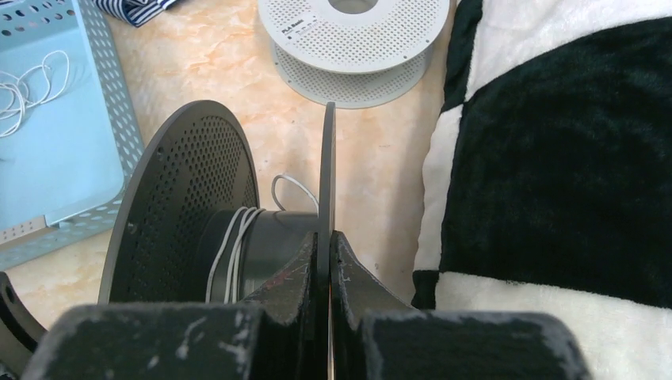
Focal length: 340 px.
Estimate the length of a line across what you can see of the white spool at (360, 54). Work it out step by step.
Physical size ≈ 18.7 cm
Edges: (273, 54), (430, 54)
Size in pixels = 430 - 273 = 157 px
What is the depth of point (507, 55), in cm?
25.4
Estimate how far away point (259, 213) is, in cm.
18.4
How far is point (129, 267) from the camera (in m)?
0.119
